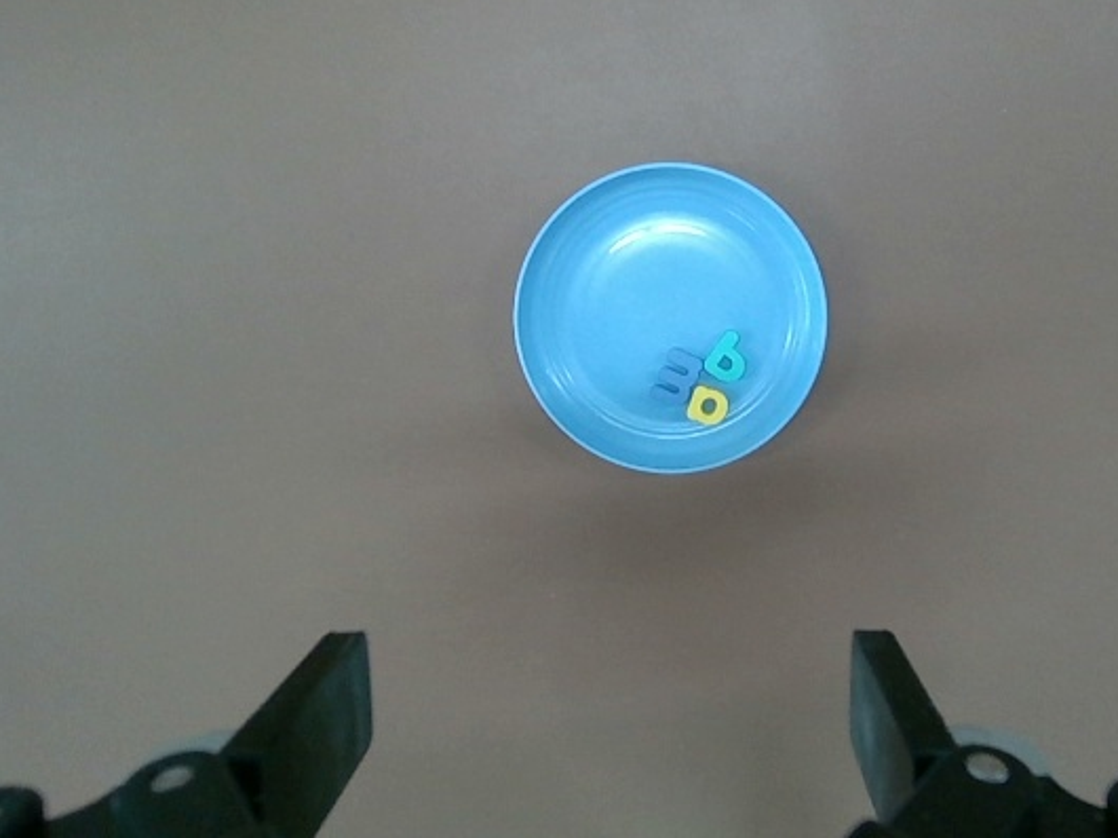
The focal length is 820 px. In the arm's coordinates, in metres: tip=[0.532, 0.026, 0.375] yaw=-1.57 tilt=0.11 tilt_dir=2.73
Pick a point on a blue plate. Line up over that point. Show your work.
Blue plate: at (669, 309)
Spot straight below the gripper: (674, 327)
Gap right in the image ≈ -0.003 m
Gap up in the image ≈ 0.012 m
Image right, in the arm's axes = (cos(yaw), sin(yaw)) = (cos(-1.57), sin(-1.57)) = (0.001, -1.000)
Image up, in the arm's axes = (-sin(yaw), cos(yaw)) = (1.000, 0.001)
Move = gap right × image right + gap up × image up = -0.003 × (0.001, -1.000) + 0.012 × (1.000, 0.001) = (0.012, 0.003) m
New position = tip + move = (0.532, 0.026) + (0.012, 0.003) = (0.544, 0.029) m
Distance to move = √(0.012² + 0.003²) = 0.012 m
Lined up to begin with (within 0.02 m)? 0.012 < 0.02, so yes
